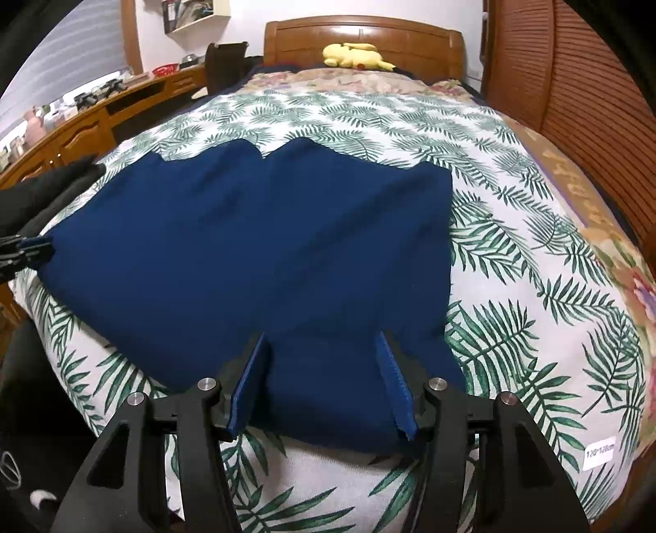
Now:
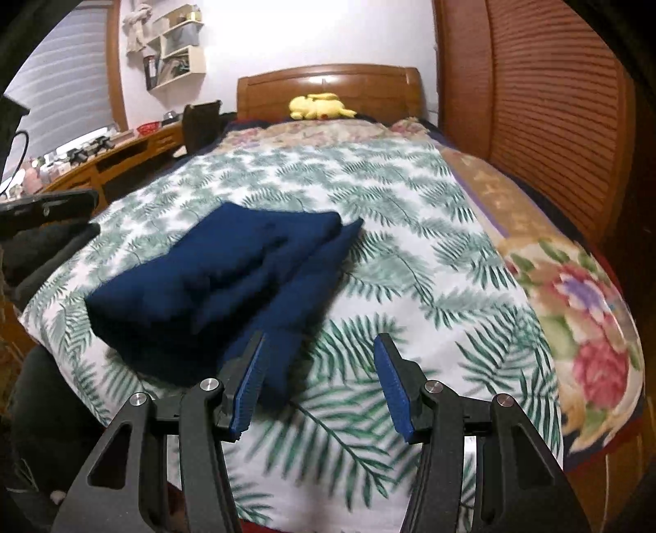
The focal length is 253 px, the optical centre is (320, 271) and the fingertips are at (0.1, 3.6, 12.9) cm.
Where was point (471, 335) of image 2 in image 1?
[592, 337]
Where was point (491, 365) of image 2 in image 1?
[608, 373]
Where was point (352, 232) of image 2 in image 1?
[448, 188]
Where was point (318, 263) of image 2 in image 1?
[425, 219]
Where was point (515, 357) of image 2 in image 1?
[622, 365]
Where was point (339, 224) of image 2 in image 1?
[431, 176]
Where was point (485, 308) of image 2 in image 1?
[595, 305]
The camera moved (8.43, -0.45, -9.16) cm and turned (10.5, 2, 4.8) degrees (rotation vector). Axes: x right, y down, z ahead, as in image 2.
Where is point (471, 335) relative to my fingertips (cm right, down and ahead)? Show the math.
Match in image 1: (592, 337)
Lens distortion: too large to triangulate
Estimated depth ≈ 19.6 cm
Right of the camera ≈ 13.8 cm
Down from the camera ≈ 5.9 cm
Offset = (right, down, depth) - fingertips = (13.8, 5.9, 19.6) - (0.1, 3.6, 12.9) = (13.7, 2.3, 6.7) cm
If I closed now, would that point be between the fingertips? no
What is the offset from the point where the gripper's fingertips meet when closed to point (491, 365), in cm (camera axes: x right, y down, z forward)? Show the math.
Match in image 1: (608, 373)
Lens distortion: too large to triangulate
Estimated depth ≈ 16.4 cm
Right of the camera ≈ 14.3 cm
Down from the camera ≈ 7.8 cm
Offset = (right, down, depth) - fingertips = (14.3, 7.8, 16.4) - (0.1, 3.6, 12.9) = (14.2, 4.2, 3.5) cm
If I closed now, would that point be between the fingertips? no
